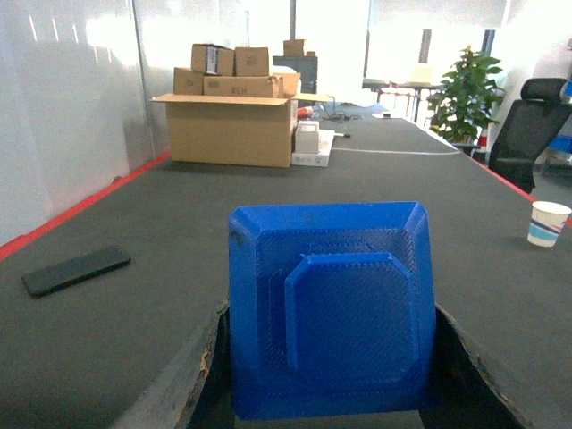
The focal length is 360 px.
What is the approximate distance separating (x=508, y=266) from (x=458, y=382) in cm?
78.5

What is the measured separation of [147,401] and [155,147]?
1515 mm

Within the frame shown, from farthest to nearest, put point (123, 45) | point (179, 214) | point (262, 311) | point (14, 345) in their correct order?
point (123, 45), point (179, 214), point (14, 345), point (262, 311)

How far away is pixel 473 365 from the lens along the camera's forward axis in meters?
0.07

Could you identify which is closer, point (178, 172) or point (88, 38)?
point (88, 38)

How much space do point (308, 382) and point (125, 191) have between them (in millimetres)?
1139

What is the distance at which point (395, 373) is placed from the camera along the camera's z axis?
0.07 metres

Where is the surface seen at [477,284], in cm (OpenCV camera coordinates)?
(34.5, 11.6, 67.6)

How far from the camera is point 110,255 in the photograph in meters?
0.72

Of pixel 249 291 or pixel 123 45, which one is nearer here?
pixel 249 291

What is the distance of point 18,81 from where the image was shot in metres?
0.80

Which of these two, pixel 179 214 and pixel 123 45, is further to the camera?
pixel 123 45

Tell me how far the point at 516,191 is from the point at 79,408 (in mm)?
1268

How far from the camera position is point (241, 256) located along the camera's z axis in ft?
0.25

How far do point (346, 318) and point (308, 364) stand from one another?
0.48 inches

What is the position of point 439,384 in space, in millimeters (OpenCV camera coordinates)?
(31, 35, 77)

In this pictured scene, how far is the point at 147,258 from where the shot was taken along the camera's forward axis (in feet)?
2.42

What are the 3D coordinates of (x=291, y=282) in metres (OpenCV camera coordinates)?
(0.000, 0.011, 0.069)

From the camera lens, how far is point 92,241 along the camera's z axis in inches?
31.48

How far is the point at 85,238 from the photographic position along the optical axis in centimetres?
81.2

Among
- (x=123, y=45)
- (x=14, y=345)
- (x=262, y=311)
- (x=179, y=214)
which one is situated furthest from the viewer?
(x=123, y=45)

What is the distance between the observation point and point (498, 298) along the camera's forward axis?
2.090ft
